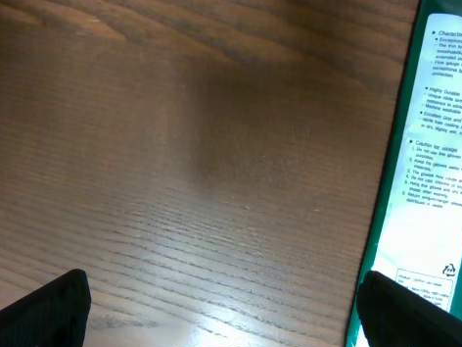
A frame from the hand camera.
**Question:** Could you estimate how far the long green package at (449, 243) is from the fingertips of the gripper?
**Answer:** The gap is 16.9 cm.

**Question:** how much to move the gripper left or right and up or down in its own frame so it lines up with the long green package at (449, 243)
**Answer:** Move the gripper 13.9 cm right and 4.8 cm down.

